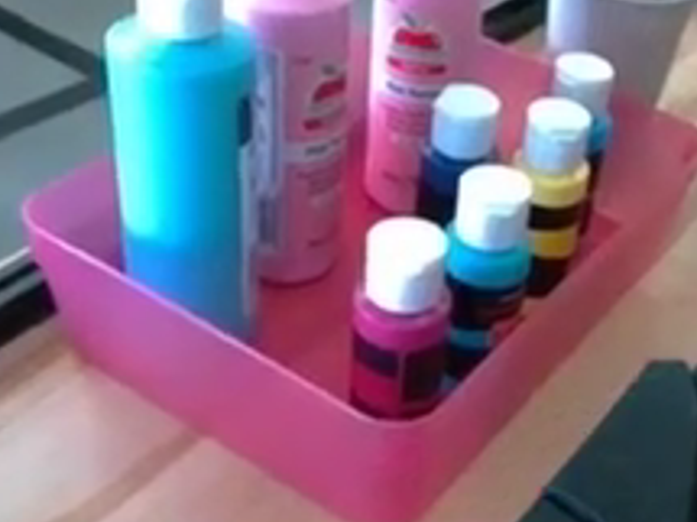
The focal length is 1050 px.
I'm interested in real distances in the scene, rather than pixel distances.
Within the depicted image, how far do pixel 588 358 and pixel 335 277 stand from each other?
0.399 feet

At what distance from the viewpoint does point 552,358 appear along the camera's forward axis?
17.08 inches

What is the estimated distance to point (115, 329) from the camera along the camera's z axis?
41.5 cm

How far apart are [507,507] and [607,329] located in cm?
11.6

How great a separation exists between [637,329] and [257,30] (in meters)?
0.213

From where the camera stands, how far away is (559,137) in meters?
0.425

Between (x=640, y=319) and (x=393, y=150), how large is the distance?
0.468ft

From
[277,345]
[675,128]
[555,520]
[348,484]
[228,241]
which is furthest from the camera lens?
[675,128]

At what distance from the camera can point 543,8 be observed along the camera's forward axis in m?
0.710

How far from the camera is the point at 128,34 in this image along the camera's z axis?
0.373m

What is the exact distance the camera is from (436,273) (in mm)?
354

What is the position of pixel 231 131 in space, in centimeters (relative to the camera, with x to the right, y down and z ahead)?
(-3.8, -4.5, 38.2)

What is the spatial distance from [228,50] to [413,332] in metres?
0.114

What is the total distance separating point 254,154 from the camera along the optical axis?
399 millimetres

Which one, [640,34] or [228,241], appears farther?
[640,34]

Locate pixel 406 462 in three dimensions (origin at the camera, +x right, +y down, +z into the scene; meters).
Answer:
(0.020, 0.066, 0.351)

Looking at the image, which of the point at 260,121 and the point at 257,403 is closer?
the point at 257,403

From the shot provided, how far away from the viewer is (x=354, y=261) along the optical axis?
505 mm

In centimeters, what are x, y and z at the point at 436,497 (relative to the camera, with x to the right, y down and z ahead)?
(3.3, 8.7, 39.0)

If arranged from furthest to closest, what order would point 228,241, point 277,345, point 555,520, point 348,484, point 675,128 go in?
1. point 675,128
2. point 277,345
3. point 228,241
4. point 348,484
5. point 555,520

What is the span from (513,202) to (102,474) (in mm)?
177

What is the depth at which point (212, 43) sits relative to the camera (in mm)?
370

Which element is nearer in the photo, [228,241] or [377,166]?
[228,241]
